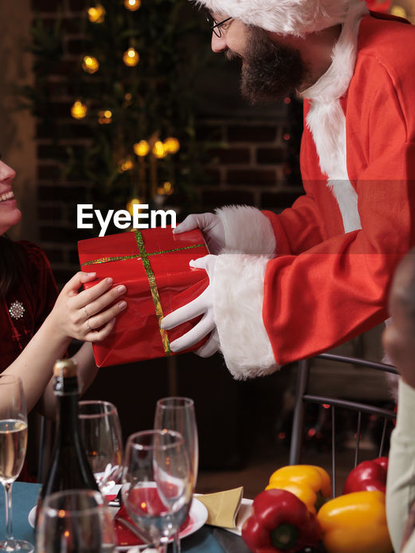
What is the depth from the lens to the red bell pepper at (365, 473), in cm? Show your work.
Edges: (346, 477), (386, 477)
Real span parallel to the image plane: about 5.0 cm
Apparent span = 386 - 346 = 40 px
Focal length: about 980 px
Distance = focal length * real span / apparent span = 980 * 5.0 / 40 = 122.5 cm
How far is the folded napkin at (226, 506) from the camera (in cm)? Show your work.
Edges: (195, 499), (250, 499)
Real span parallel to the image plane: about 7.4 cm
Apparent span = 250 - 195 = 55 px
Distance = focal length * real span / apparent span = 980 * 7.4 / 55 = 131.9 cm
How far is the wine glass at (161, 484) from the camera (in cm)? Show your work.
Edges: (154, 429), (162, 552)
Real span parallel to the image plane: about 13.4 cm
Apparent span = sqrt((162 - 154)^2 + (552 - 429)^2) = 123 px
Distance = focal length * real span / apparent span = 980 * 13.4 / 123 = 106.8 cm
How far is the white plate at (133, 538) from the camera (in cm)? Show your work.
Edges: (29, 522), (208, 513)
Real span parallel to the image plane: about 23.3 cm
Apparent span = sqrt((208 - 29)^2 + (522 - 513)^2) = 179 px
Distance = focal length * real span / apparent span = 980 * 23.3 / 179 = 127.6 cm
